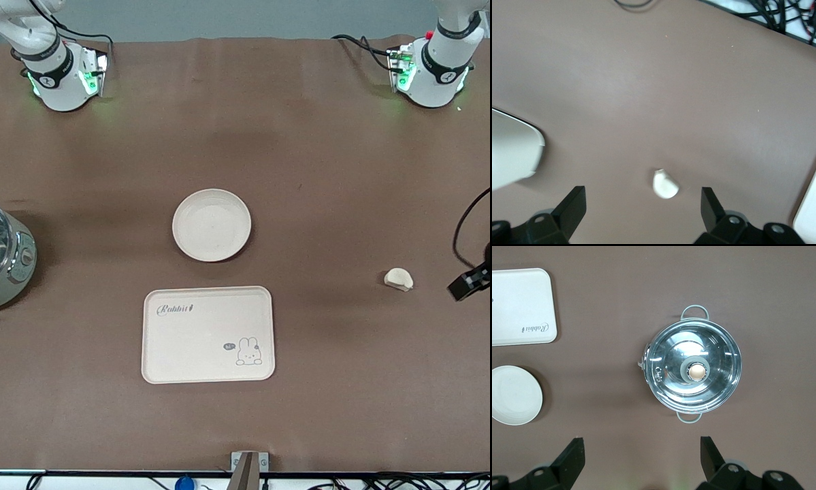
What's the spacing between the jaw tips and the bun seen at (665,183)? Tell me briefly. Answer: roughly 29.3 centimetres
